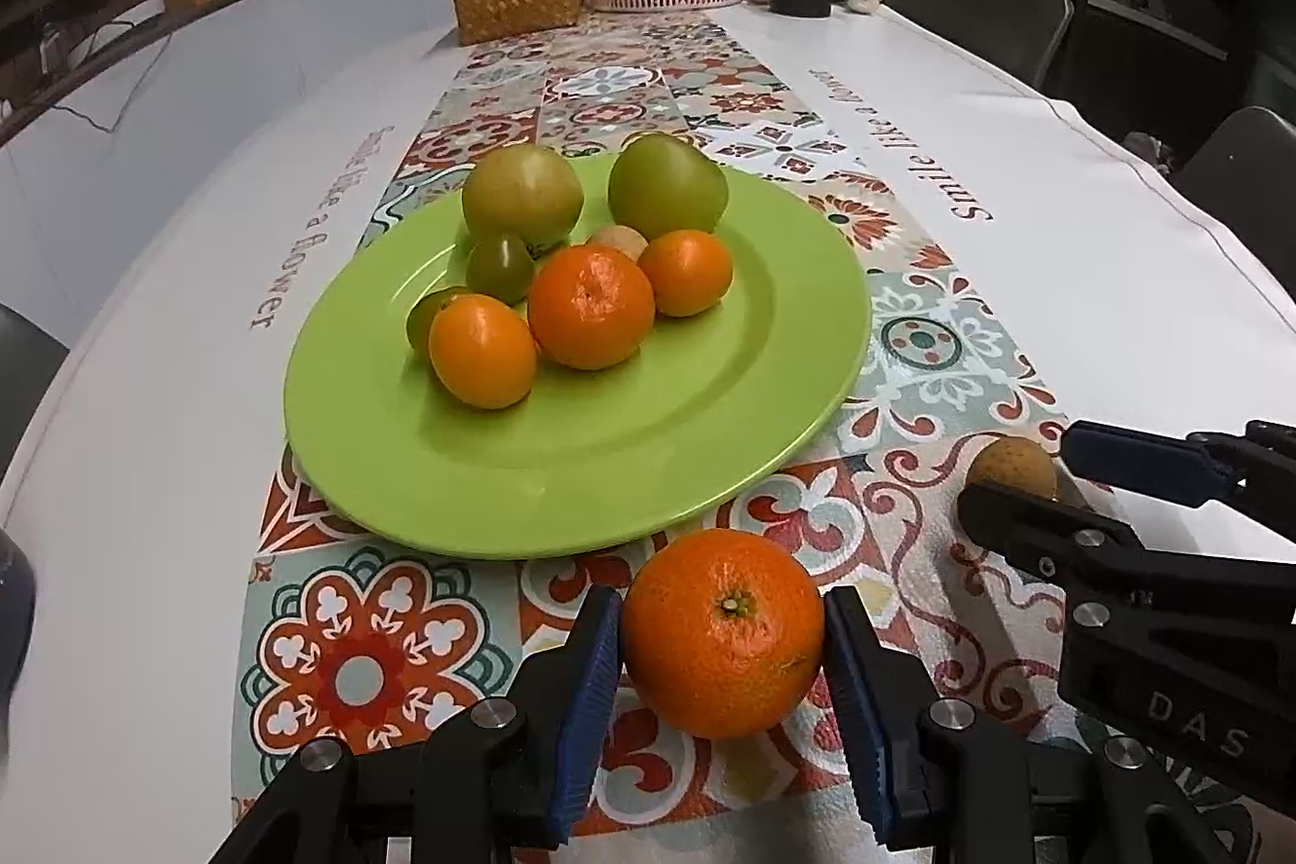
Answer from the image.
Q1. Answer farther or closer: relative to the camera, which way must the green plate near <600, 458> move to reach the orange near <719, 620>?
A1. Closer.

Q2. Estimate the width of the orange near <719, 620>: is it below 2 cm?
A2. No.

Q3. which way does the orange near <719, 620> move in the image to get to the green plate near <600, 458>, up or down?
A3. Up.

